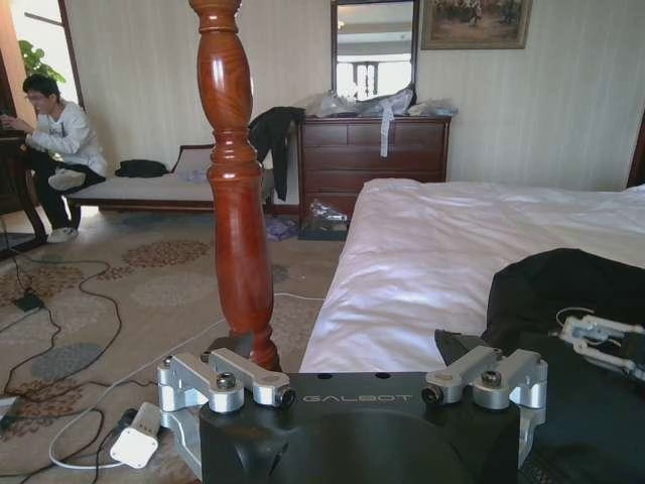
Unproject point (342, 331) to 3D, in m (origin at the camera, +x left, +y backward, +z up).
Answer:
(-0.024, -0.561, -0.118)

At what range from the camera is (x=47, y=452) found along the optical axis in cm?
114.1

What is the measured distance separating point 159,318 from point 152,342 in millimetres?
221

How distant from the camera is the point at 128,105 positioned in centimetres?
369.8

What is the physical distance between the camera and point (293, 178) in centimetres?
336.8

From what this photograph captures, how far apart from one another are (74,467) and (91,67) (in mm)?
3713

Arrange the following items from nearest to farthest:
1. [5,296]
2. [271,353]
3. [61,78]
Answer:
1. [271,353]
2. [5,296]
3. [61,78]

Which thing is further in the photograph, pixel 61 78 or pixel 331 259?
pixel 61 78

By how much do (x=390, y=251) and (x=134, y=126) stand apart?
144.96 inches

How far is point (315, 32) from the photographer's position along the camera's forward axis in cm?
330.8

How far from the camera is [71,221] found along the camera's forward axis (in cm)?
323.5

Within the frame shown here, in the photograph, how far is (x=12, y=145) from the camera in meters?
2.71

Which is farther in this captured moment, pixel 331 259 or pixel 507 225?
pixel 331 259

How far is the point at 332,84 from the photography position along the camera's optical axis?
3.38 metres

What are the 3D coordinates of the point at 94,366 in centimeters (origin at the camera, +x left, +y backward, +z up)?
(89.5, -152.5, -46.1)

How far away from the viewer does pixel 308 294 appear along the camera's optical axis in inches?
83.05

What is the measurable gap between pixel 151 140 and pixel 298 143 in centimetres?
158.4

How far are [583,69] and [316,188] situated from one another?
2.33m

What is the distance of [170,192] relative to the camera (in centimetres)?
309.7

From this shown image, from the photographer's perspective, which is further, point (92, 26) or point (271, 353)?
point (92, 26)

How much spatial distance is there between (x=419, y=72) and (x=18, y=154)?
3100 mm

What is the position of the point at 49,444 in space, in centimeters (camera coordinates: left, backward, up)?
(81.8, -116.8, -58.5)

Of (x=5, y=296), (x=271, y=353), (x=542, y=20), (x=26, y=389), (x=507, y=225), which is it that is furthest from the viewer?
(x=542, y=20)
